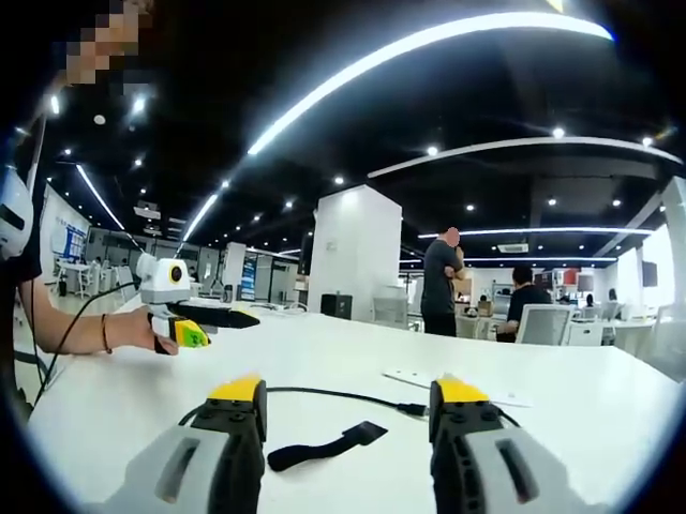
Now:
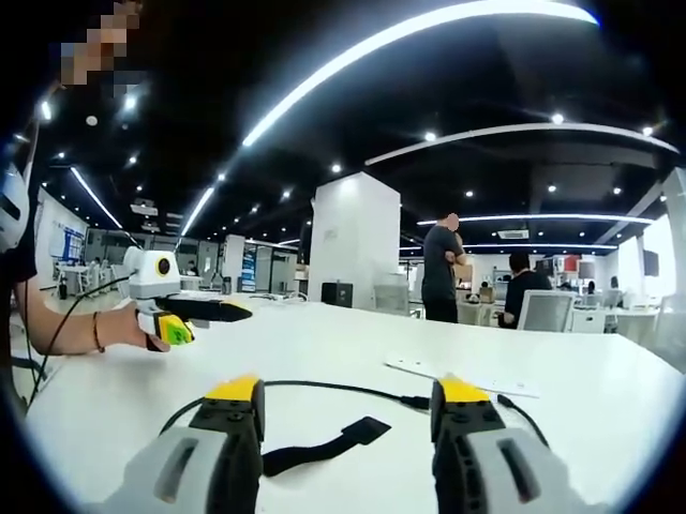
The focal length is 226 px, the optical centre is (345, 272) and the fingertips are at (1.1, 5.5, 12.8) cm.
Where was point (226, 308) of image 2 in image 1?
[235, 316]
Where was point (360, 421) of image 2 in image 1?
[359, 425]
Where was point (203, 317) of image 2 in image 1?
[212, 323]
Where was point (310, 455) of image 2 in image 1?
[313, 453]
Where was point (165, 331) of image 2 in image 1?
[181, 335]
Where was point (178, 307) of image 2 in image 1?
[188, 313]
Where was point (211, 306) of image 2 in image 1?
[221, 313]
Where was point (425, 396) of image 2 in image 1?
[421, 403]
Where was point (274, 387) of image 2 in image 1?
[276, 393]
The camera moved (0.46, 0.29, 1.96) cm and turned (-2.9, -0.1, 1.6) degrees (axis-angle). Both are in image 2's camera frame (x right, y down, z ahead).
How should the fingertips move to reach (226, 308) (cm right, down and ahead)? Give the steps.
In image 1: (235, 316)
Lens distortion: noticeable, but triangulation still works here
Corrected for the turn = (235, 316) rotated by (2.9, 0.1, -1.6) degrees = (238, 307)
Parallax in x = 238 − 226 = 12 px
Pixels from centre = 238 − 345 = -107 px
Depth = (focal length × move right − pixels from centre × move ahead) ÷ parallax = (226 × 0.46 − (-107) × 1.96) ÷ 12 = (103.96 − (-209.72)) ÷ 12 = 313.68 ÷ 12 = 26.1 cm
Right of the camera ≈ -15.3 cm
Down from the camera ≈ 4.7 cm
Offset = (right, down, depth) − fingertips = (-15.3, 4.7, 26.1) − (1.1, 5.5, 12.8) = (-16.4, -0.8, 13.3) cm
Would closing now pinch that exact spot? no
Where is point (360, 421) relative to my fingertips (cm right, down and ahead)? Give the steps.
In image 1: (359, 425)
Lens distortion: too large to triangulate
Depth ≈ 21.0 cm
Right of the camera ≈ 1.6 cm
Down from the camera ≈ 16.4 cm
Offset = (right, down, depth) − fingertips = (1.6, 16.4, 21.0) − (1.1, 5.5, 12.8) = (0.5, 10.9, 8.2) cm
Would closing now pinch that exact spot? no
